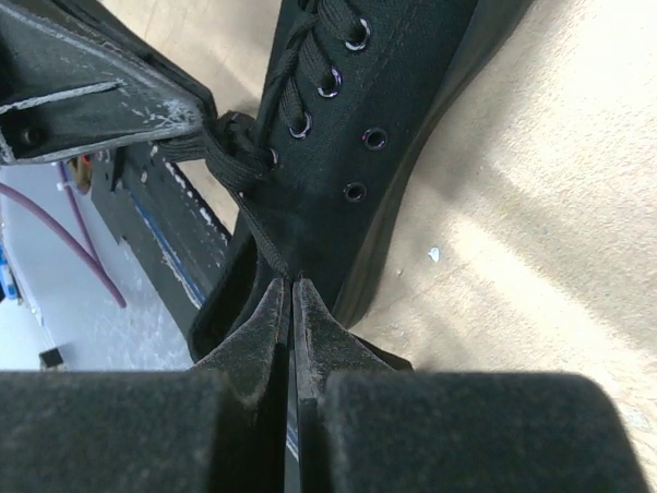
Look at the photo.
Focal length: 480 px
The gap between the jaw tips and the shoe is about 8 centimetres.
